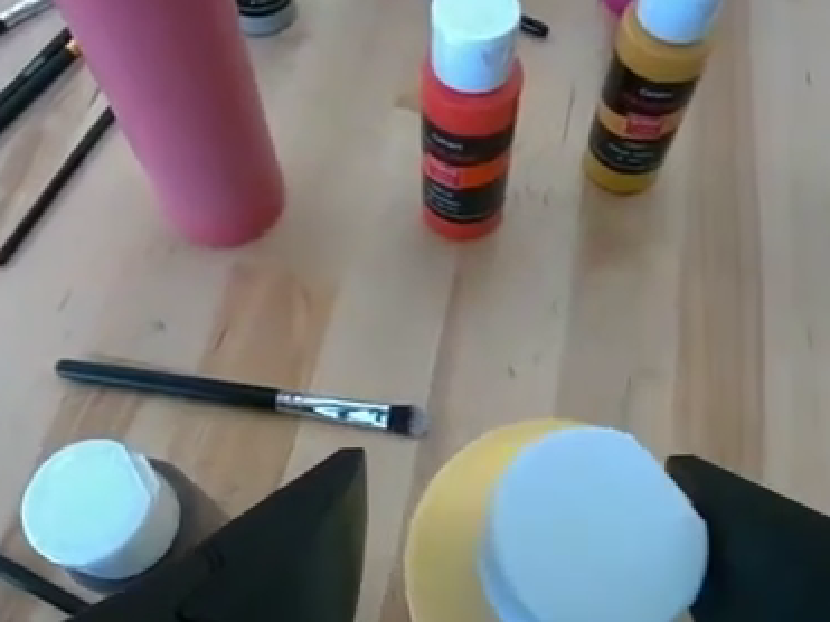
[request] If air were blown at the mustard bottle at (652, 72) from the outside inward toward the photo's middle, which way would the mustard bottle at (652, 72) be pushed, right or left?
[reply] left
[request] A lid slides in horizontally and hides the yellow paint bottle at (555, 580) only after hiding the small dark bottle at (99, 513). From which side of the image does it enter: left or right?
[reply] left
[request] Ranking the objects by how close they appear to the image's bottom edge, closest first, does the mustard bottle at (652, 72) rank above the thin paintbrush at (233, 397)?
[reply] no
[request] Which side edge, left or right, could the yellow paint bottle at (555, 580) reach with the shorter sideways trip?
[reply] right
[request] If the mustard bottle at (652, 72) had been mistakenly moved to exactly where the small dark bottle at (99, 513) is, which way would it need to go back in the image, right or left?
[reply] right
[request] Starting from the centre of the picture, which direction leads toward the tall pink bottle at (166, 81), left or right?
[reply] left
